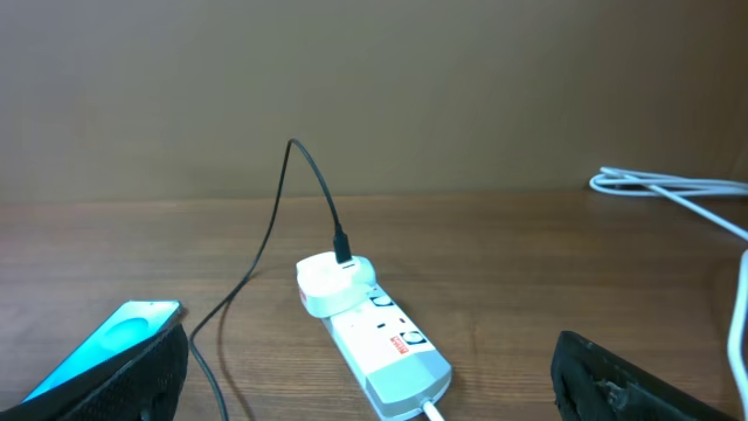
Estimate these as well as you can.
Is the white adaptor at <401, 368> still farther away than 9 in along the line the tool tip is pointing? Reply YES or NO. NO
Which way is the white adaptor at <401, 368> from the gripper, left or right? Right
